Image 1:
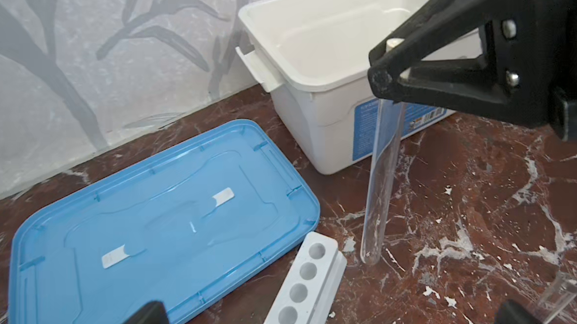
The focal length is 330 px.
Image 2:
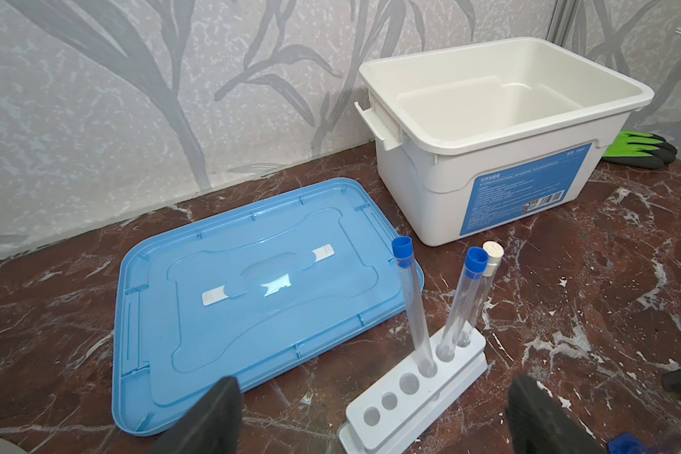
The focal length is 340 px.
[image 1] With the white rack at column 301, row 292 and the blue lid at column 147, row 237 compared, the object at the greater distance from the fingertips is the blue lid.
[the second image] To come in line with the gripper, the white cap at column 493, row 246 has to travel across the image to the left.
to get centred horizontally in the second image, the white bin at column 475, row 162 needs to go left.
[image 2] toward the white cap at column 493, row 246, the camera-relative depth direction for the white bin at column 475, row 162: closer
